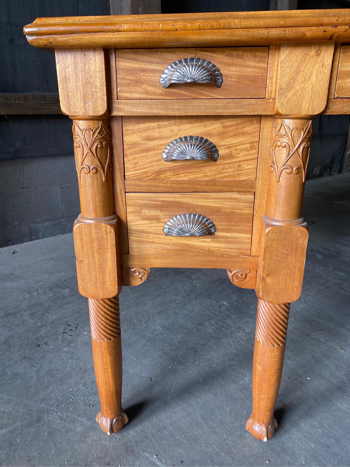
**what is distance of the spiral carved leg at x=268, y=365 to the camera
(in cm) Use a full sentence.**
The depth of the spiral carved leg at x=268, y=365 is 101.0 centimetres.

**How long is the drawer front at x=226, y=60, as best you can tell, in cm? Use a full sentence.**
The estimate for the length of the drawer front at x=226, y=60 is 25.8 centimetres.

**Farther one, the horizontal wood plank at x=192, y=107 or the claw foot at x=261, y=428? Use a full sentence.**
Looking at the horizontal wood plank at x=192, y=107 and the claw foot at x=261, y=428, the one further back is the claw foot.

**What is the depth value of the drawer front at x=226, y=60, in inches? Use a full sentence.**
The range from the camera to the drawer front at x=226, y=60 is 33.5 inches.

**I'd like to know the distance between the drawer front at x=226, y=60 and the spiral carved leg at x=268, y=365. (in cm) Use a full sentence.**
The distance from the drawer front at x=226, y=60 to the spiral carved leg at x=268, y=365 is 59.9 centimetres.

